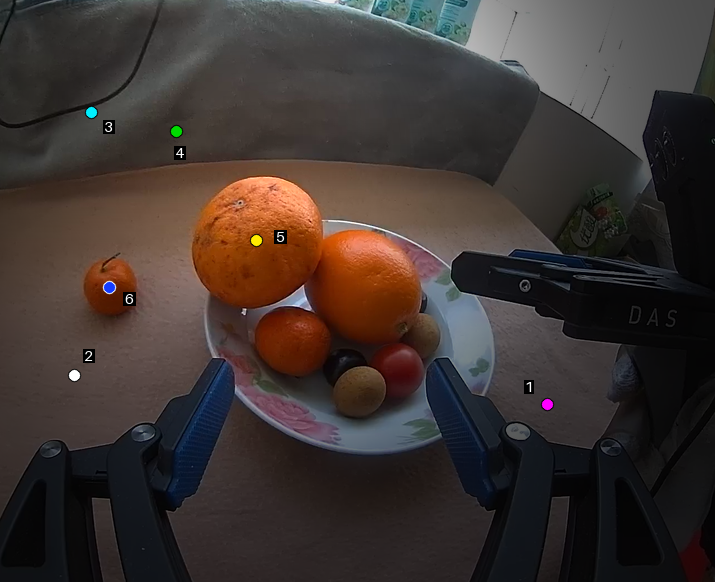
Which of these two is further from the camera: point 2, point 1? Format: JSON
{"answer": "point 1"}
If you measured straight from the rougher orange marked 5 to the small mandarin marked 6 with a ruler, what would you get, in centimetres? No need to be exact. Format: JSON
{"answer_cm": 11}
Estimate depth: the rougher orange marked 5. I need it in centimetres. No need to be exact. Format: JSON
{"answer_cm": 15}
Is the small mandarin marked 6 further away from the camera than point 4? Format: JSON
{"answer": false}
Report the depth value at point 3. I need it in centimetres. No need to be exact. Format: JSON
{"answer_cm": 20}
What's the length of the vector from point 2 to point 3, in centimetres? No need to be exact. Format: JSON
{"answer_cm": 23}
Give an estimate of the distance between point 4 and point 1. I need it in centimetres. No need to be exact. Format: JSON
{"answer_cm": 38}
